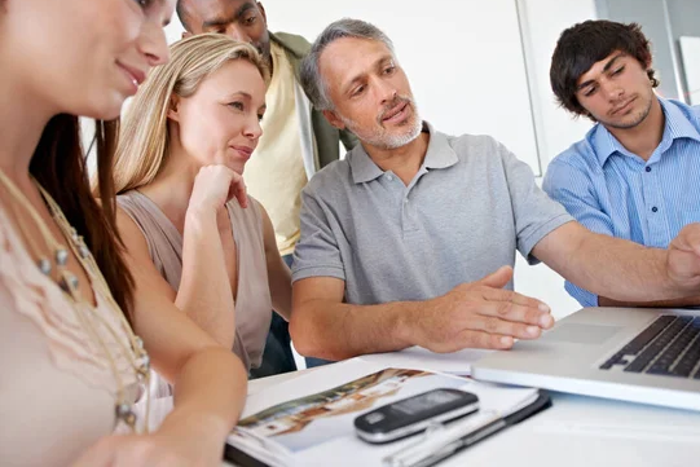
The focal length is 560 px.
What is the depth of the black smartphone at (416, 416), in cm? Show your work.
Opposite edges: (355, 434), (477, 396)
Actual size parallel to the image plane ≈ 12.3 cm
Size in pixels = √((477 - 355)² + (434 - 396)²) = 128 px
Depth = focal length · actual size / size in pixels = 560 · 12.3 / 128 = 53.8 cm
